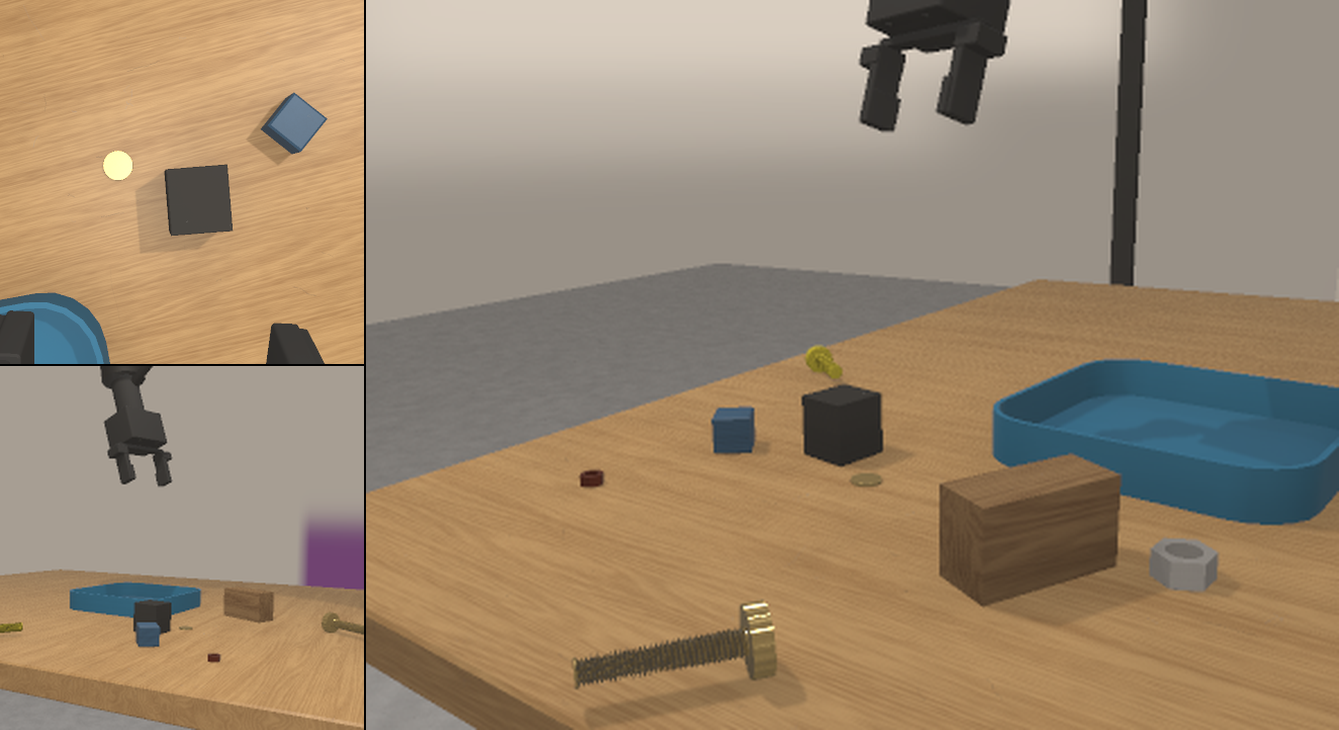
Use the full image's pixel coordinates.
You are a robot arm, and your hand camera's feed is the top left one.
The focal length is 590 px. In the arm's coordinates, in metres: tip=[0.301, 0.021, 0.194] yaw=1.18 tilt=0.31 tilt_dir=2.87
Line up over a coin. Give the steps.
Coin: pixel (117, 165)
Where the gripper would land: (151, 261)
Gap right in the picture ≈ -0.024 m
Gap up in the picture ≈ 0.060 m
Picture right, in the arm's axes = (cos(yaw), sin(yaw)) = (cos(1.18), sin(1.18)) = (0.381, 0.925)
Picture up, in the arm's axes = (-sin(yaw), cos(yaw)) = (-0.925, 0.381)
Move = gap right × picture right + gap up × picture up = -0.024 × (0.381, 0.925) + 0.060 × (-0.925, 0.381) = (-0.065, 0.001) m
New position = tip + move = (0.301, 0.021) + (-0.065, 0.001) = (0.236, 0.022) m
Distance to move = √((-0.065)² + 0.001²) = 0.065 m
Lined up before moving (within 0.02 m)? 0.065 ≥ 0.02, so no
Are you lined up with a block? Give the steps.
Block: pixel (198, 200)
Where the gripper would land: (151, 261)
Gap right in the picture ≈ 0.025 m
Gap up in the picture ≈ 0.041 m
Picture right, in the arm's axes = (cos(yaw), sin(yaw)) = (cos(1.18), sin(1.18)) = (0.381, 0.925)
Picture up, in the arm's axes = (-sin(yaw), cos(yaw)) = (-0.925, 0.381)
Move = gap right × picture right + gap up × picture up = 0.025 × (0.381, 0.925) + 0.041 × (-0.925, 0.381) = (-0.028, 0.039) m
New position = tip + move = (0.301, 0.021) + (-0.028, 0.039) = (0.273, 0.060) m
Distance to move = √((-0.028)² + 0.039²) = 0.048 m
Lined up (within 0.02 m)? 0.048 ≥ 0.02, so no
